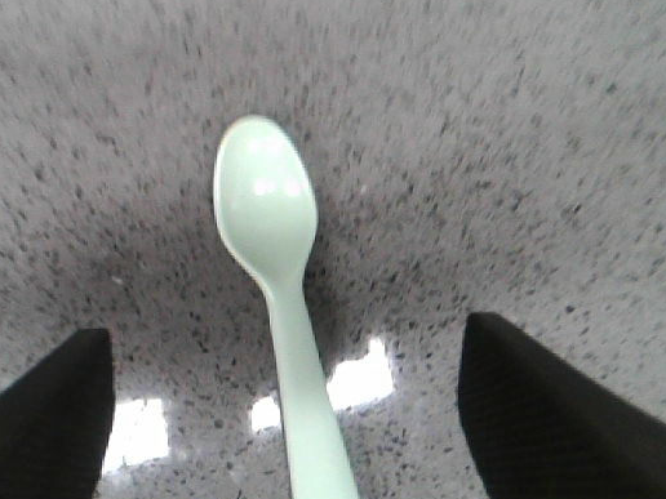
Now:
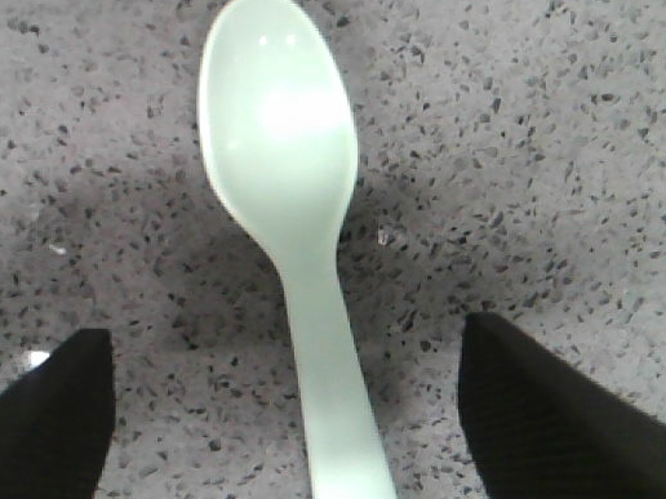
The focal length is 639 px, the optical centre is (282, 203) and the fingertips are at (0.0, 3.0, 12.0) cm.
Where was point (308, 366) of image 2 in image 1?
[285, 367]
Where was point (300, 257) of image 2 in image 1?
[279, 287]
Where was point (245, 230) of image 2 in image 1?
[243, 269]
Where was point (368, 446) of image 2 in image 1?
[328, 425]
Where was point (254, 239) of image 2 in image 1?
[249, 275]
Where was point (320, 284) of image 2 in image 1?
[293, 307]
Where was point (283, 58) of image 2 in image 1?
[267, 158]
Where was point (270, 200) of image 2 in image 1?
[259, 249]
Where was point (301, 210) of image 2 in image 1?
[279, 255]
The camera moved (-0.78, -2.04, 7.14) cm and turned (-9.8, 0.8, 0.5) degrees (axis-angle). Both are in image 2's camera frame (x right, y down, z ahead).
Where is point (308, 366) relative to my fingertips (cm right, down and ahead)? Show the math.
Match in image 1: (285, 367)
Lens distortion: small
With the camera's turn undone = (285, 367) rotated by (9.8, -0.8, -0.5) degrees = (277, 254)
Disparity in y = 254 - 366 = -112 px
Pixels from centre = 254 - 203 = 51 px
Depth = (focal length * move down - pixels from centre * move ahead) / disparity = (639 * (-2.04) - 51 * 7.14) / (-112) = (-1303.56 - 364.14) / (-112) = -1667.7 / (-112) = 14.9 cm
Right of the camera = (x - centre x) * depth / focal length = (308 - 282) * 14.9 / 639 = 0.6 cm
Down from the camera = (y - centre y) * depth / focal length = (366 - 203) * 14.9 / 639 = 3.8 cm
Offset = (right, down, depth) - fingertips = (0.6, 3.8, 14.9) - (0.0, 3.0, 12.0) = (0.6, 0.8, 2.9) cm
Is that point where the fingertips would close? no
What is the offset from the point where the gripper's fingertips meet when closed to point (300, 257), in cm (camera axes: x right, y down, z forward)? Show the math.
Match in image 1: (279, 287)
Lens distortion: small
With the camera's turn undone = (279, 287) rotated by (9.8, -0.8, -0.5) degrees = (270, 177)
Disparity in y = 177 - 257 = -80 px
Pixels from centre = 177 - 203 = -26 px
Depth = (focal length * move down - pixels from centre * move ahead) / disparity = (639 * (-2.04) - (-26) * 7.14) / (-80) = (-1303.56 - (-185.64)) / (-80) = -1117.92 / (-80) = 14.0 cm
Right of the camera = (x - centre x) * depth / focal length = (300 - 282) * 14.0 / 639 = 0.4 cm
Down from the camera = (y - centre y) * depth / focal length = (257 - 203) * 14.0 / 639 = 1.2 cm
Offset = (right, down, depth) - fingertips = (0.4, 1.2, 14.0) - (0.0, 3.0, 12.0) = (0.4, -1.8, 2.0) cm
Is that point where the fingertips would close? no
